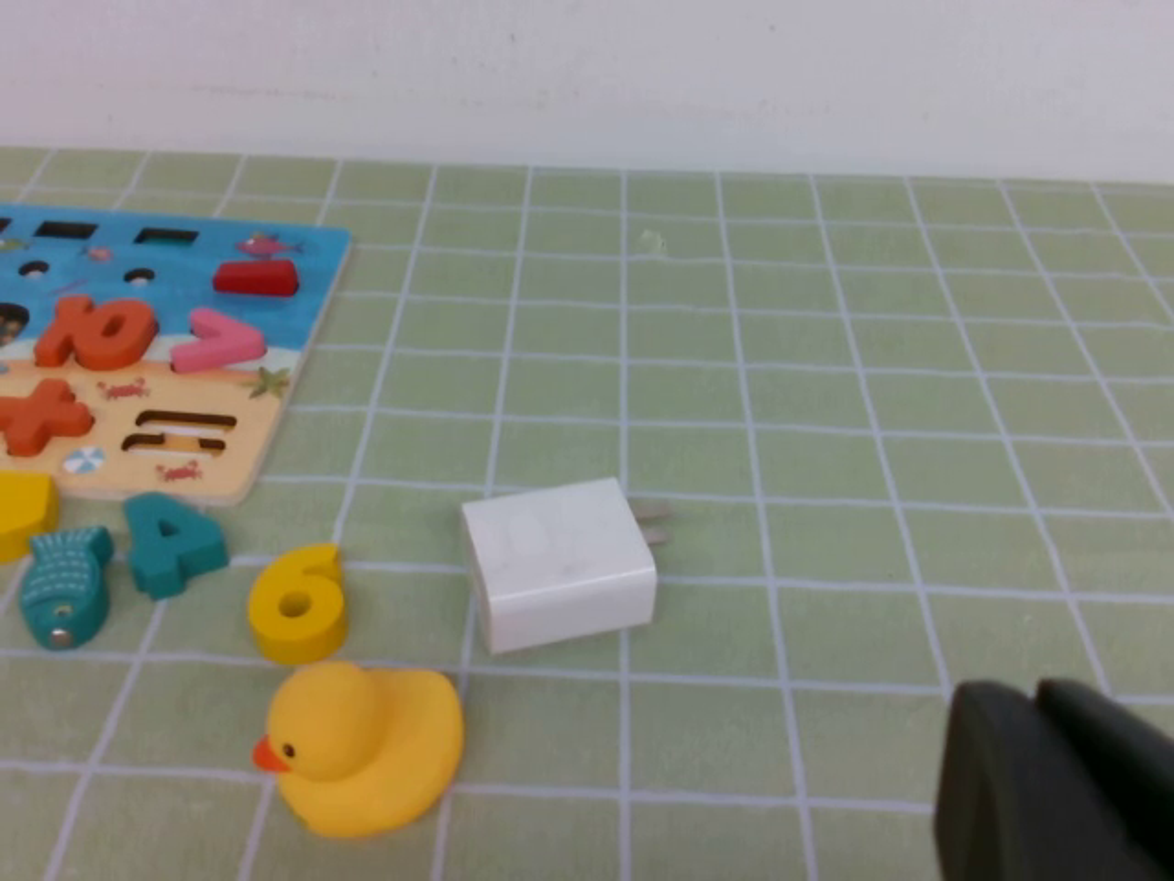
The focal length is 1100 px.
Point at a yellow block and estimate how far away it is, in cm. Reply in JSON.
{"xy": [296, 601], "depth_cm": 32.6}
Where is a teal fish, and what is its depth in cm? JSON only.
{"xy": [63, 588], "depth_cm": 31.6}
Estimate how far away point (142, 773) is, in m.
0.295
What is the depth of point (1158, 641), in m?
0.337
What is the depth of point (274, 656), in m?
0.317
